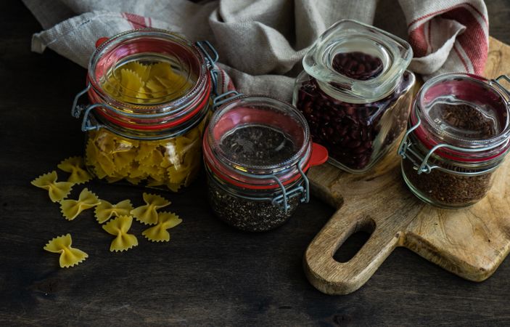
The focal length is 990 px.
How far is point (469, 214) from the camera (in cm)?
87.9
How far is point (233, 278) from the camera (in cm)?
84.5
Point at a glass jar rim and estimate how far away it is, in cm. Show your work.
Pixel: (158, 109)
Opposite edges: (88, 71), (209, 93)
Apparent size = √((209 - 88)² + (93 - 71)²) = 123 px
Actual size ≈ 10.4 cm
Distance from the camera = focal length · actual size / apparent size = 990 · 10.4 / 123 = 83.7 cm
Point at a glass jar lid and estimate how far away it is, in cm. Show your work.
Pixel: (258, 143)
Opposite edges: (204, 136), (326, 152)
Apparent size = √((326 - 204)² + (152 - 136)²) = 123 px
Actual size ≈ 10.4 cm
Distance from the camera = focal length · actual size / apparent size = 990 · 10.4 / 123 = 83.7 cm
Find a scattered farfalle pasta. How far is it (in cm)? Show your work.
Pixel: (66, 251)
Opposite edges: (50, 240), (80, 261)
Apparent size = √((80 - 50)² + (261 - 240)²) = 37 px
Actual size ≈ 3.2 cm
Distance from the camera = focal length · actual size / apparent size = 990 · 3.2 / 37 = 85.6 cm
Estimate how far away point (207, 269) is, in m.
0.850
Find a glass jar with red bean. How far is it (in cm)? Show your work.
Pixel: (356, 93)
Opposite edges: (353, 171), (358, 22)
Apparent size = √((358 - 353)² + (171 - 22)²) = 149 px
Actual size ≈ 13.0 cm
Distance from the camera = focal length · actual size / apparent size = 990 · 13.0 / 149 = 86.4 cm
